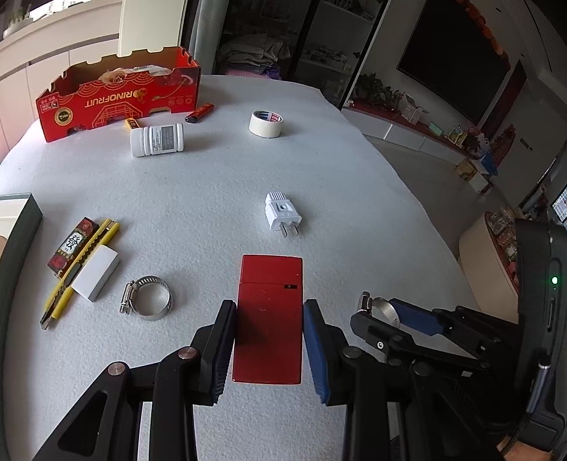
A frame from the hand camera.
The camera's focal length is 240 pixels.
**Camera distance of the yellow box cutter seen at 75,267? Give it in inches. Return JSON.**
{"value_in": 5.9}

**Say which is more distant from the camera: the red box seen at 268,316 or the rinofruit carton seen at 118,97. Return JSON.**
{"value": "rinofruit carton"}

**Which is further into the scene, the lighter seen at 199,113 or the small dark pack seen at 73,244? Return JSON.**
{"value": "lighter"}

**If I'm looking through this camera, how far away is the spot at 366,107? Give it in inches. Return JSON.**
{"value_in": 65.4}

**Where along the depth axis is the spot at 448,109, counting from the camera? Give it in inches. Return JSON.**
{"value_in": 78.7}

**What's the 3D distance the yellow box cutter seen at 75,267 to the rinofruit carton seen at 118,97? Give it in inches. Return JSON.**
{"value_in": 11.4}

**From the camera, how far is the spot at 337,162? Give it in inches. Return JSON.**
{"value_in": 15.0}

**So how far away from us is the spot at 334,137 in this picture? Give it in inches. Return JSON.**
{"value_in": 17.5}

